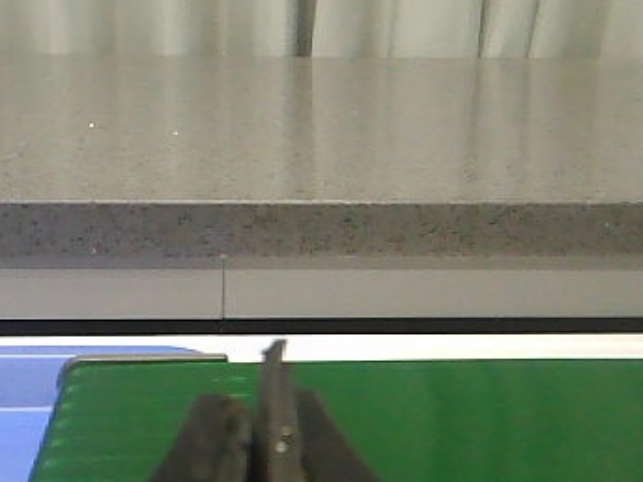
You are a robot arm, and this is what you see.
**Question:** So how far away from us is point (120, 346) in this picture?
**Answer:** about 51.9 cm

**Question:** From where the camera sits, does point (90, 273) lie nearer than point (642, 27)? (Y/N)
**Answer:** Y

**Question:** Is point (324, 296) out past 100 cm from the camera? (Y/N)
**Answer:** N

